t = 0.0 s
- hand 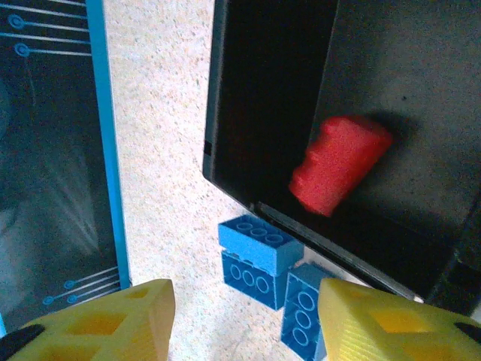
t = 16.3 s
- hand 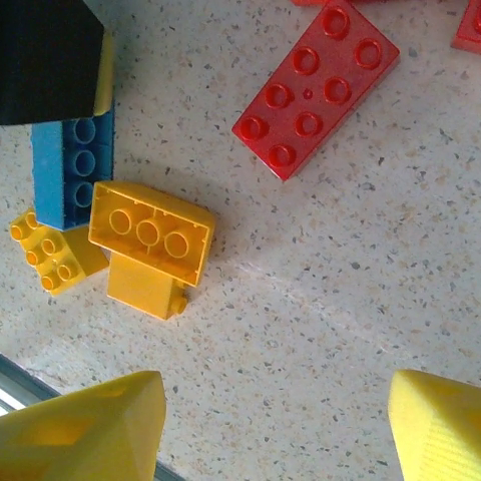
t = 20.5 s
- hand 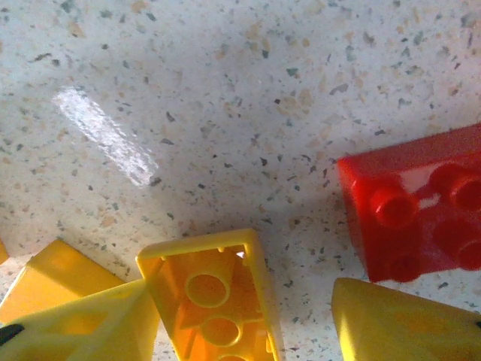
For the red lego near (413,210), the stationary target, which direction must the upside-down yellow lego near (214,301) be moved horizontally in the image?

Right.

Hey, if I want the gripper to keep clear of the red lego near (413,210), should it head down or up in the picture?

Down.

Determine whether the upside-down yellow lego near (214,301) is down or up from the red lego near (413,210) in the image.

Down.

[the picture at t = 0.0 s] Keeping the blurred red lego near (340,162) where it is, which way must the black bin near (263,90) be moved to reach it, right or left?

Right.

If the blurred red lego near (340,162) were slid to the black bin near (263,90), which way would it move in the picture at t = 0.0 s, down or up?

Up.

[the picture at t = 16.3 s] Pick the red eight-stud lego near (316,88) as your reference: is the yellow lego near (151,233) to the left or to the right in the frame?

Left.

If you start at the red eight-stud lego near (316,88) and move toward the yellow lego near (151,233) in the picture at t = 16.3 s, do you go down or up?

Down.

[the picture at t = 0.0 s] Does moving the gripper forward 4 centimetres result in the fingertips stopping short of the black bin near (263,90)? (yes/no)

Yes.

